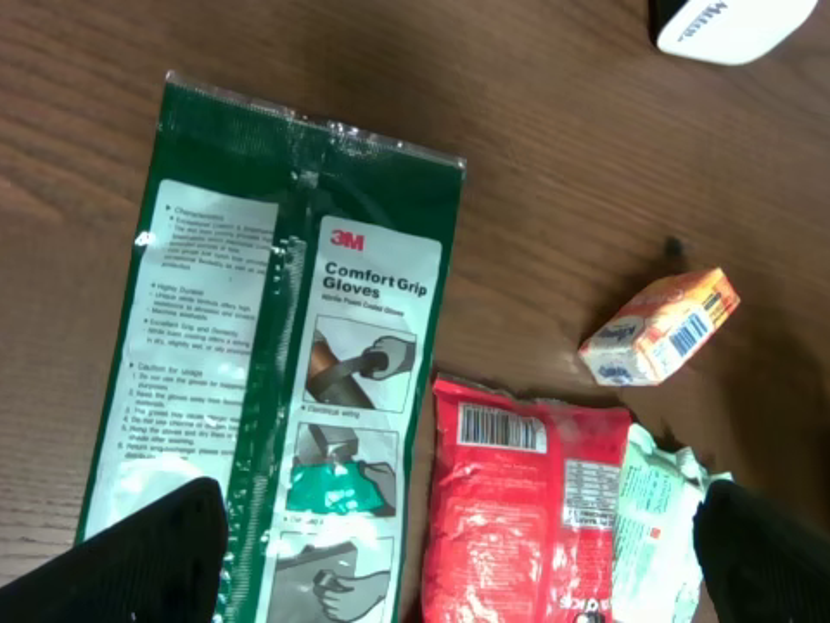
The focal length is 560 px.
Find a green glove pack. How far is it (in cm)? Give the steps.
Location: (298, 224)
Edge pixels: (119, 332), (423, 390)
Size in pixels = sqrt((423 - 119)^2 + (390 - 332)^2) = 309 px
Actual size: about 13.4 cm
Depth = focal length * actual size / size in pixels = 560 * 13.4 / 309 = 24.3 cm
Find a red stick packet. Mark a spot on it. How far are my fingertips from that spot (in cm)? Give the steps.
Where the fingertips would meet: pixel (451, 512), depth: about 9.5 cm
Red stick packet: pixel (524, 499), depth: about 26.3 cm
Ahead = object depth - fingertip depth = 26.3 - 9.5 = 16.8 cm
Right of the fingertips: about 3.3 cm
Down from the fingertips: about 5.3 cm
Straight-line distance = sqrt(ahead^2 + right^2 + down^2) = sqrt(16.8^2 + 3.3^2 + 5.3^2) = 17.9 cm
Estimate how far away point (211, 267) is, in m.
0.242
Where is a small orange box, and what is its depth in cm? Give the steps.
Location: (663, 326)
Edge pixels: (601, 383), (721, 271)
Size in pixels = sqrt((721 - 601)^2 + (383 - 271)^2) = 164 px
Actual size: about 8.6 cm
Depth = focal length * actual size / size in pixels = 560 * 8.6 / 164 = 29.4 cm
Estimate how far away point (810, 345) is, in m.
0.390
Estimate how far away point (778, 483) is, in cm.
36.9
